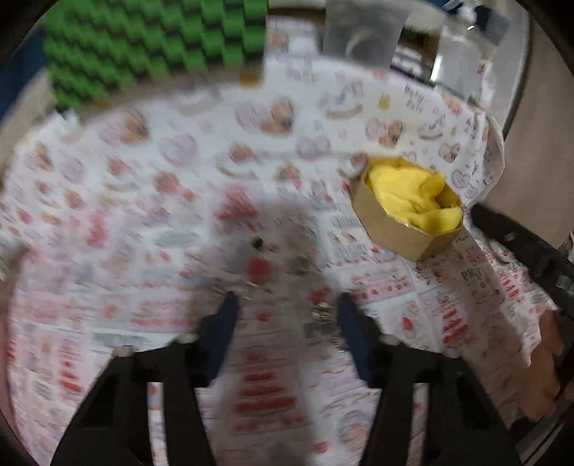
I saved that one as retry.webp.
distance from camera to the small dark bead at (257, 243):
0.194m
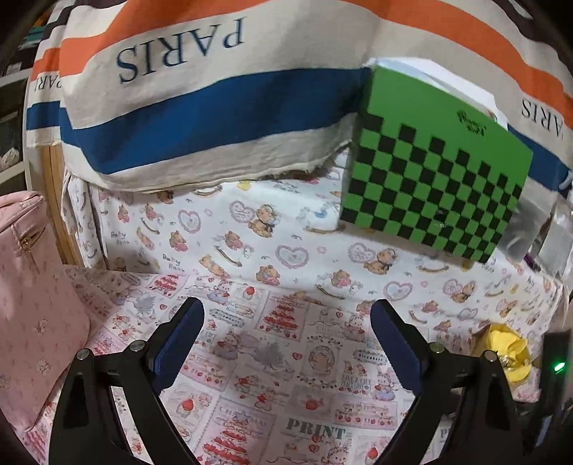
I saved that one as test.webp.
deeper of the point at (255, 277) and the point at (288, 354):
the point at (255, 277)
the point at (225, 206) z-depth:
0.229m
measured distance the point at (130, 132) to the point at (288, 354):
0.282m
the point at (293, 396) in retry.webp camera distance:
0.119m
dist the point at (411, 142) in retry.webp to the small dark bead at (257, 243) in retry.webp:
0.220m
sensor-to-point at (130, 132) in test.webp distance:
0.161m
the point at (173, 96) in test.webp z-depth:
0.151m
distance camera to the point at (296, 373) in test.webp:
0.188m
